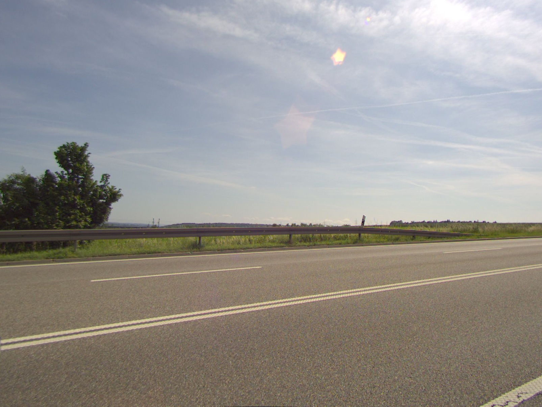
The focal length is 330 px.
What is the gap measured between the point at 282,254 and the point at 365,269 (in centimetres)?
324

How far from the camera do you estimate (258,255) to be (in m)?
10.6

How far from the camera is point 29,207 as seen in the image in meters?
11.5

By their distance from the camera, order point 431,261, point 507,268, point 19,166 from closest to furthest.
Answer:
1. point 507,268
2. point 431,261
3. point 19,166

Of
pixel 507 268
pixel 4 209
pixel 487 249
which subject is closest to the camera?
pixel 507 268

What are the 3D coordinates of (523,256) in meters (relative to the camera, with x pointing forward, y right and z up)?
(11.30, 8.39, -1.68)

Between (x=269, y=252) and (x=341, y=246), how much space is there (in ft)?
12.7

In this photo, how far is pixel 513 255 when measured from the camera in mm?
11509

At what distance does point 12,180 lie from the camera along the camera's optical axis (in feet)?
38.3

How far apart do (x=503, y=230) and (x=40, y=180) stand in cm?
2692

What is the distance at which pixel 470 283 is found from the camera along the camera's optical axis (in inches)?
275

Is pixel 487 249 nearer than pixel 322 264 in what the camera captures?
No

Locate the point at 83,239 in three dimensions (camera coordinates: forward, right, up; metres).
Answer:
(12.03, -6.86, -1.28)

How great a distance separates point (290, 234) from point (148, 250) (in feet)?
26.3

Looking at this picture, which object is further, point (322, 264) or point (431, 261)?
point (431, 261)

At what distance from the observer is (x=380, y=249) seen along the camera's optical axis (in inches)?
505

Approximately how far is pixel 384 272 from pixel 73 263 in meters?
8.02

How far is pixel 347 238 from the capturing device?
15.8 meters

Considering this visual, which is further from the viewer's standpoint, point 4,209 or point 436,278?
point 4,209

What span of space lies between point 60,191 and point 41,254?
304 cm

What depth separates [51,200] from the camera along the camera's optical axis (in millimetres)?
11701

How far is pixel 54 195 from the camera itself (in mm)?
11690

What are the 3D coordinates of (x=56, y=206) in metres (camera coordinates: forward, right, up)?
(11.64, -7.60, -0.10)
